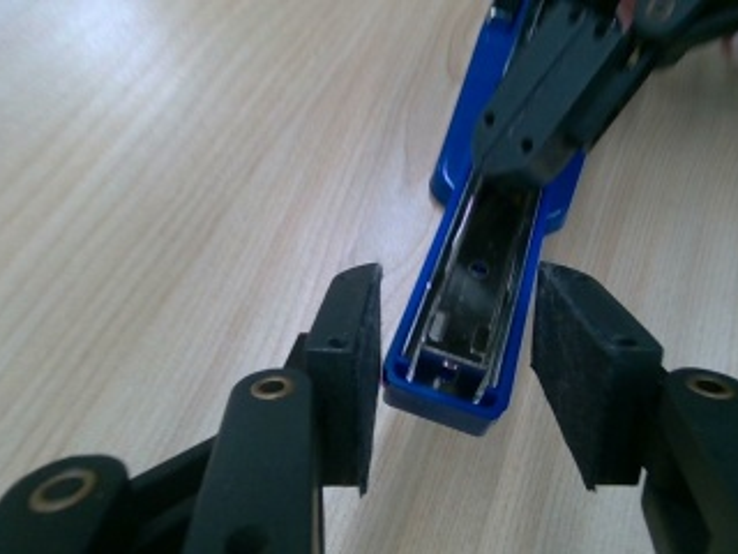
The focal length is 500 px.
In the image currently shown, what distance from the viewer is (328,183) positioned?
0.185 m

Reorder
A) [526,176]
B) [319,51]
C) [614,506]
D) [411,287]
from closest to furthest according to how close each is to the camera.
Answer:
[526,176] < [614,506] < [411,287] < [319,51]

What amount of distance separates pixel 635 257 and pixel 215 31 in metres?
0.194

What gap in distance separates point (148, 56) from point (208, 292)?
0.114 meters

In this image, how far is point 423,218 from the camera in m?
0.177

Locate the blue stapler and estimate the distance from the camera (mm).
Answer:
(469, 312), 89 mm

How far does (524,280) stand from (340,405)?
0.141 feet

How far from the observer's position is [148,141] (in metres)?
0.195

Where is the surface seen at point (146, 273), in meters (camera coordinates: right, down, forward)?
(-0.073, -0.001, 0.171)

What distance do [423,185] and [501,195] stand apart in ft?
0.253

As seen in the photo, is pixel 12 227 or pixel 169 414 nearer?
pixel 169 414

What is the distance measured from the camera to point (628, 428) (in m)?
0.069

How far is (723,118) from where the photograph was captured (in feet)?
0.634

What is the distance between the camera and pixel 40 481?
59 millimetres

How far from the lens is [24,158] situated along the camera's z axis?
19.3 cm

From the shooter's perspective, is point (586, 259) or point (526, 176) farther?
point (586, 259)

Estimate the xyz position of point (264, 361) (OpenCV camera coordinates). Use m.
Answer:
(-0.032, 0.026, 0.157)

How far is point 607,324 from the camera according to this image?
0.240ft
